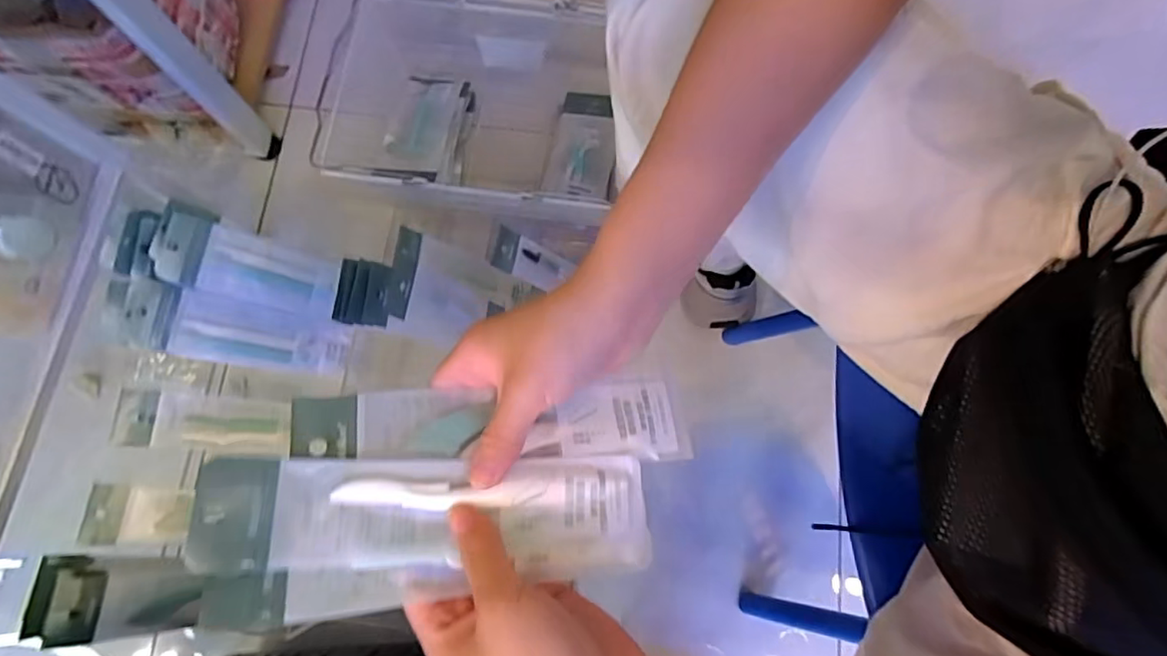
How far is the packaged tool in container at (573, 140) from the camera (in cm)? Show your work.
Opposite edges: (592, 93), (573, 197)
Actual size across the view ≈ 14.3 cm
Size in the image = √((592 − 573)² + (197 − 93)²) = 106 px
Focal length ≈ 580 px
Distance from the camera = focal length × actual size / size in the image = 580 × 14.3 / 106 = 78.2 cm
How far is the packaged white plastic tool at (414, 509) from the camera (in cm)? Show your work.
Opposite edges: (190, 515), (646, 515)
Actual size across the view ≈ 20.9 cm
Size in the image = 646 − 190 = 456 px
Distance from the camera = focal length × actual size / size in the image = 580 × 20.9 / 456 = 26.6 cm
